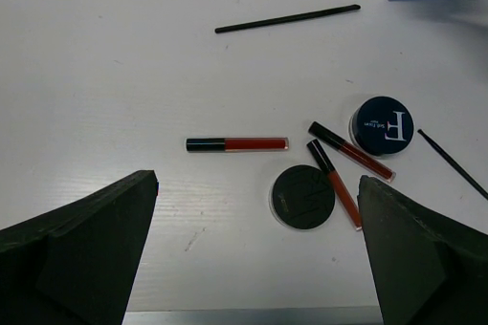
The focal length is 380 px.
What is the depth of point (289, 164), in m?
0.395
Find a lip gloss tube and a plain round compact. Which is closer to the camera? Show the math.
Lip gloss tube: pixel (321, 132), depth ≈ 39.9 cm
Plain round compact: pixel (302, 196), depth ≈ 36.1 cm
Depths: 36.1 < 39.9
Answer: plain round compact
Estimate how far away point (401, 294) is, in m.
0.101
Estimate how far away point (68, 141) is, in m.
0.370
